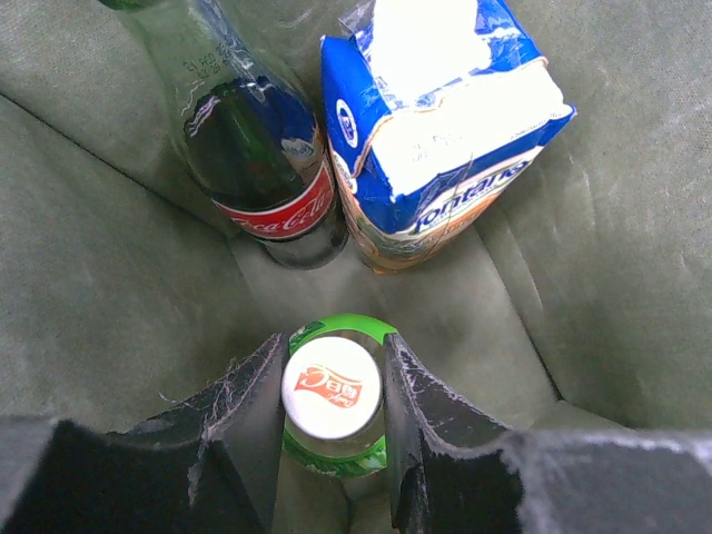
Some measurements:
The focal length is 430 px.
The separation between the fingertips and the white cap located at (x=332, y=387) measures 4 cm.
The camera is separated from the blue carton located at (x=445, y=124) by 13 cm.
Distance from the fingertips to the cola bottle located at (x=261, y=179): 7 cm.
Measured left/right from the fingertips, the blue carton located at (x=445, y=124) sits 3 cm to the right.
